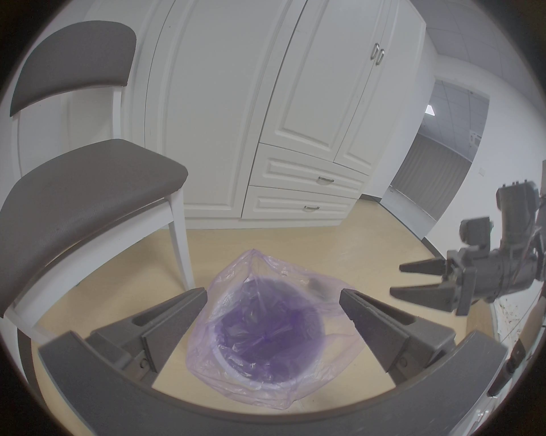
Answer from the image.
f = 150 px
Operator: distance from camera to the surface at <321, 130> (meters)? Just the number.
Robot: 0.555
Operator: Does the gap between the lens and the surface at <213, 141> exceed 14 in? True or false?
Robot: True.
